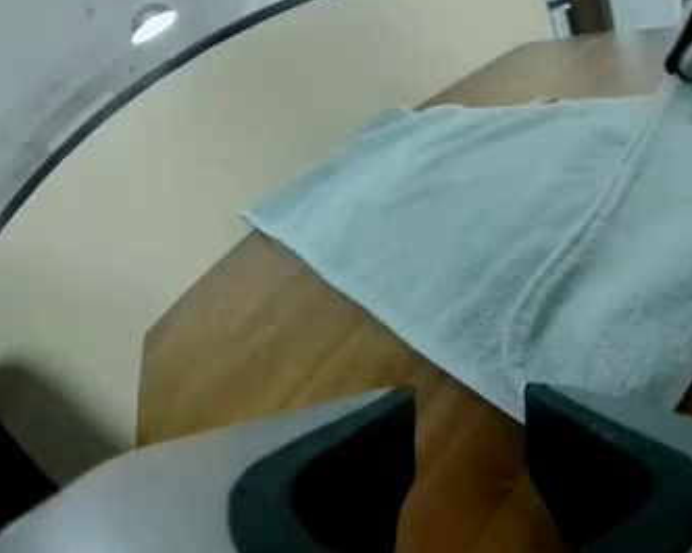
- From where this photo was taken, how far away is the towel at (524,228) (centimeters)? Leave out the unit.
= 17.9
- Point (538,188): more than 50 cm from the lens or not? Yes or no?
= no
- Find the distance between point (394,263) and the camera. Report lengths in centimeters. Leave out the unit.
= 23.8
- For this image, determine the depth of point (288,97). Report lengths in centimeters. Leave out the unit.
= 45.7
